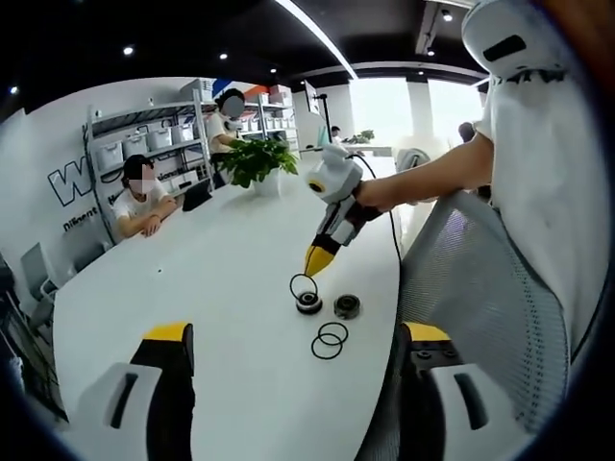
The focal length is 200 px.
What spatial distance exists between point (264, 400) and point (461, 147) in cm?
48.8

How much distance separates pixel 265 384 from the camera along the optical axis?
0.205 meters

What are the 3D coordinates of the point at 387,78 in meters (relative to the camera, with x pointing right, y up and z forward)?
(2.363, 4.332, 4.057)

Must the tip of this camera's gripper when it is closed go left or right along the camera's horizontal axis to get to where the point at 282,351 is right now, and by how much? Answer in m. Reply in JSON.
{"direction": "left", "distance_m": 0.033}

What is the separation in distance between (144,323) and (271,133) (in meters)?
4.139

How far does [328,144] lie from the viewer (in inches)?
11.01

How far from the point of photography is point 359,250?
0.456 meters

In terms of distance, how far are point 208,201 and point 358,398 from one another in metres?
1.167

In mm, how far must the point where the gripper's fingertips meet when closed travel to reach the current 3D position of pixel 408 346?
61

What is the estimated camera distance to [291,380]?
8.23 inches

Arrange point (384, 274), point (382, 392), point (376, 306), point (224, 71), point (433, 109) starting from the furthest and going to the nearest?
point (433, 109), point (224, 71), point (384, 274), point (376, 306), point (382, 392)

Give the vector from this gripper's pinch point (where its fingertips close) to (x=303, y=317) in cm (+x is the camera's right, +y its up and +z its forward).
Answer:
(-0.3, -7.7, 19.1)

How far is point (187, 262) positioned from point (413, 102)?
6181 mm

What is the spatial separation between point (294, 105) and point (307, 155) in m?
4.126

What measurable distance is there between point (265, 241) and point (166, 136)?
2168 mm

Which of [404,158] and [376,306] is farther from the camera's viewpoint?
[404,158]

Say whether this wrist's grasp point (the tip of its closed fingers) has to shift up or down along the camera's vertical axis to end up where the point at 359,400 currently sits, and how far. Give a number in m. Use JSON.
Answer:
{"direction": "down", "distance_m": 0.138}

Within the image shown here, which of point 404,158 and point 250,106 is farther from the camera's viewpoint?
point 250,106

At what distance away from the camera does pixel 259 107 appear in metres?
3.171

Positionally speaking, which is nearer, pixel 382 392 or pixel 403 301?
pixel 382 392

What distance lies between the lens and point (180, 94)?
2.080m

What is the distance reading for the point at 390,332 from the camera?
0.829 ft

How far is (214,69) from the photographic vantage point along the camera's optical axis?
2543 mm

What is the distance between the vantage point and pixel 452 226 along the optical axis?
0.866 ft

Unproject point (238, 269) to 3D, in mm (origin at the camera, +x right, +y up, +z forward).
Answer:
(-149, -83, 449)

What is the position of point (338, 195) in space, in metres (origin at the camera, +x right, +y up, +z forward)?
(0.053, 0.056, 0.295)

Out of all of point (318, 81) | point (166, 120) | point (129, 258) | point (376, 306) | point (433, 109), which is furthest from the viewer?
point (318, 81)
